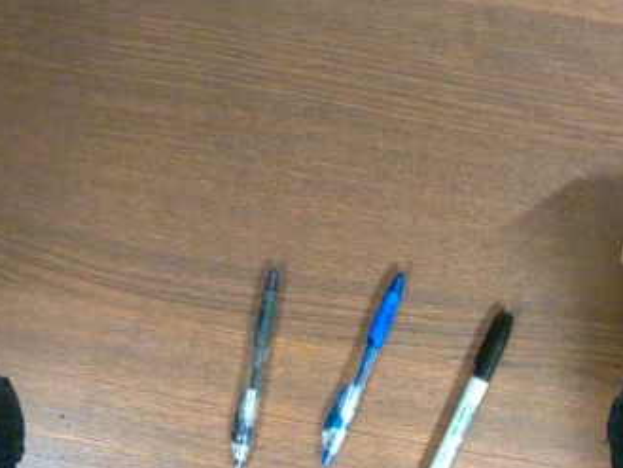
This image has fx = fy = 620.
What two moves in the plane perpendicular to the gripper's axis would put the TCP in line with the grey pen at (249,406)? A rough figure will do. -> 5 cm left, 26 cm down
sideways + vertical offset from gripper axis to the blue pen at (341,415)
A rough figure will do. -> 1 cm right, 26 cm down
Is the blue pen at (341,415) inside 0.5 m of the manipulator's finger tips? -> yes
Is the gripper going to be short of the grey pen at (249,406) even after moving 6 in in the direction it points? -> yes
